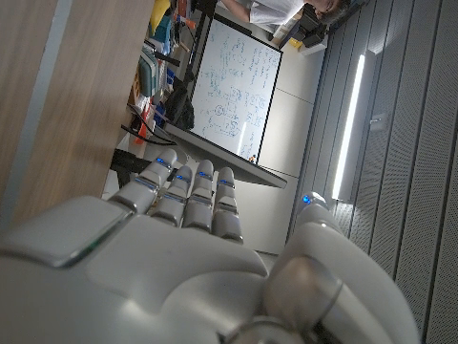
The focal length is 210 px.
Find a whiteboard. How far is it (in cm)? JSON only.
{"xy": [239, 63], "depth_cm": 208.0}
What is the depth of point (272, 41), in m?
2.440
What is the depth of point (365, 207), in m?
1.627
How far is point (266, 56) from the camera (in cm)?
216.2
